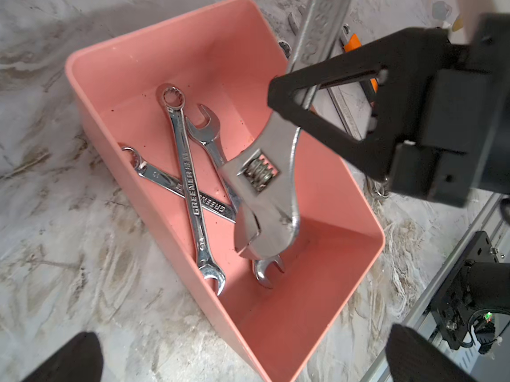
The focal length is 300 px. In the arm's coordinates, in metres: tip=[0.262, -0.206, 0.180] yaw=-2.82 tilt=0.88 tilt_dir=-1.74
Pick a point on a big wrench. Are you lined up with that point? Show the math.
Big wrench: pixel (171, 96)
Spot straight below the gripper: (140, 296)
Gap right in the picture ≈ 0.011 m
Gap up in the picture ≈ 0.159 m
Picture right, in the arm's axes = (cos(yaw), sin(yaw)) = (cos(-2.82), sin(-2.82)) = (-0.949, -0.316)
Picture up, in the arm's axes = (-sin(yaw), cos(yaw)) = (0.316, -0.949)
Move = gap right × picture right + gap up × picture up = 0.011 × (-0.949, -0.316) + 0.159 × (0.316, -0.949) = (0.040, -0.154) m
Target = tip + move = (0.262, -0.206) + (0.040, -0.154) = (0.302, -0.360) m
Length of the move = √(0.040² + (-0.154)²) = 0.159 m
Lined up (within 0.02 m)? 0.159 ≥ 0.02, so no
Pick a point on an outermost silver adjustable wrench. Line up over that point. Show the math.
Outermost silver adjustable wrench: pixel (260, 172)
Spot straight below the gripper: (140, 296)
Gap right in the picture ≈ 0.047 m
Gap up in the picture ≈ 0.074 m
Picture right, in the arm's axes = (cos(yaw), sin(yaw)) = (cos(-2.82), sin(-2.82)) = (-0.949, -0.316)
Picture up, in the arm's axes = (-sin(yaw), cos(yaw)) = (0.316, -0.949)
Move = gap right × picture right + gap up × picture up = 0.047 × (-0.949, -0.316) + 0.074 × (0.316, -0.949) = (-0.021, -0.085) m
Target = tip + move = (0.262, -0.206) + (-0.021, -0.085) = (0.241, -0.291) m
Length of the move = √((-0.021)² + (-0.085)²) = 0.088 m
Lined up already (within 0.02 m)? 0.088 ≥ 0.02, so no
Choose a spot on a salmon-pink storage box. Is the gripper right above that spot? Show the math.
Salmon-pink storage box: pixel (230, 54)
Spot straight below the gripper: (140, 296)
Gap right in the picture ≈ 0.053 m
Gap up in the picture ≈ 0.195 m
Picture right, in the arm's axes = (cos(yaw), sin(yaw)) = (cos(-2.82), sin(-2.82)) = (-0.949, -0.316)
Picture up, in the arm's axes = (-sin(yaw), cos(yaw)) = (0.316, -0.949)
Move = gap right × picture right + gap up × picture up = 0.053 × (-0.949, -0.316) + 0.195 × (0.316, -0.949) = (0.011, -0.202) m
Target = tip + move = (0.262, -0.206) + (0.011, -0.202) = (0.273, -0.408) m
Length of the move = √(0.011² + (-0.202)²) = 0.202 m
Lined up (within 0.02 m)? 0.202 ≥ 0.02, so no
